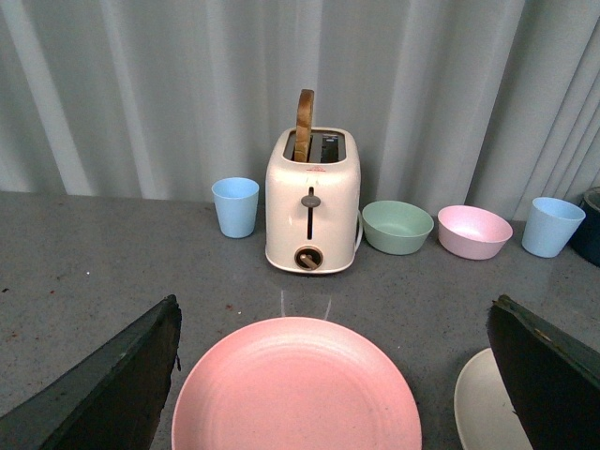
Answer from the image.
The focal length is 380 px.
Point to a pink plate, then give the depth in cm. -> (295, 388), 40.1 centimetres
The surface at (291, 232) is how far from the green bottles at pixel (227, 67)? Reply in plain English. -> I can't see the green bottles here.
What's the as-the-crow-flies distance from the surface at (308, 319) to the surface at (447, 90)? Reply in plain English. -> Looks like 44.8 centimetres.
